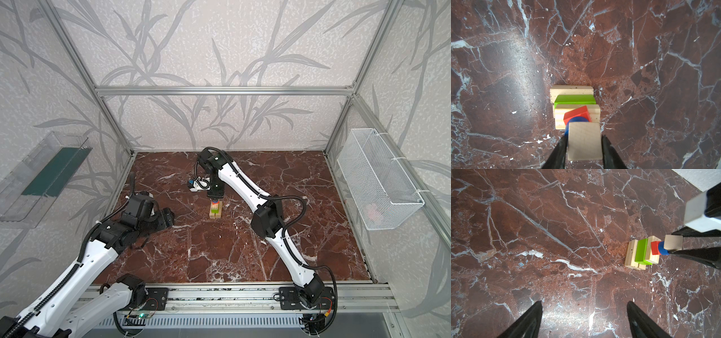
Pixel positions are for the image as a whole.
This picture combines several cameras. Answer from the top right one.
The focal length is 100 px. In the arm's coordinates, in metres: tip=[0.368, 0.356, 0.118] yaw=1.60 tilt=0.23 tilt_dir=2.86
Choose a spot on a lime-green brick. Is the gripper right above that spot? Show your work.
Lime-green brick: pixel (575, 98)
Where the gripper would land: (581, 139)
Error right in the picture: about -0.006 m
Error up in the picture: about 0.016 m
Picture right, in the arm's axes = (cos(yaw), sin(yaw)) = (cos(1.60), sin(1.60)) = (-0.029, 1.000)
Picture up, in the arm's axes = (-sin(yaw), cos(yaw)) = (-1.000, -0.029)
Move = error right * picture right + error up * picture up = -0.006 * (-0.029, 1.000) + 0.016 * (-1.000, -0.029) = (-0.016, -0.006) m
New position = tip + move = (0.368, 0.356) + (-0.016, -0.006) = (0.352, 0.350) m
Distance to move = sqrt((-0.016)^2 + (-0.006)^2) = 0.017 m
Lined up (within 0.02 m)? 0.017 < 0.02, so yes
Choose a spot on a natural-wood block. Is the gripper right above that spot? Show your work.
Natural-wood block: pixel (584, 140)
Where the gripper would land: (581, 139)
Error right in the picture: about 0.002 m
Error up in the picture: about 0.006 m
Picture right, in the arm's axes = (cos(yaw), sin(yaw)) = (cos(1.60), sin(1.60)) = (-0.029, 1.000)
Picture up, in the arm's axes = (-sin(yaw), cos(yaw)) = (-1.000, -0.029)
Move = error right * picture right + error up * picture up = 0.002 * (-0.029, 1.000) + 0.006 * (-1.000, -0.029) = (-0.006, 0.002) m
New position = tip + move = (0.368, 0.356) + (-0.006, 0.002) = (0.362, 0.358) m
Distance to move = sqrt((-0.006)^2 + 0.002^2) = 0.006 m
Lined up (within 0.02 m)? 0.006 < 0.02, so yes
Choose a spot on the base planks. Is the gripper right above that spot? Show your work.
Base planks: pixel (570, 90)
Where the gripper would land: (581, 139)
Error right in the picture: about -0.012 m
Error up in the picture: about 0.023 m
Picture right, in the arm's axes = (cos(yaw), sin(yaw)) = (cos(1.60), sin(1.60)) = (-0.029, 1.000)
Picture up, in the arm's axes = (-sin(yaw), cos(yaw)) = (-1.000, -0.029)
Move = error right * picture right + error up * picture up = -0.012 * (-0.029, 1.000) + 0.023 * (-1.000, -0.029) = (-0.023, -0.013) m
New position = tip + move = (0.368, 0.356) + (-0.023, -0.013) = (0.345, 0.343) m
Distance to move = sqrt((-0.023)^2 + (-0.013)^2) = 0.026 m
Lined up (within 0.02 m)? 0.026 >= 0.02, so no
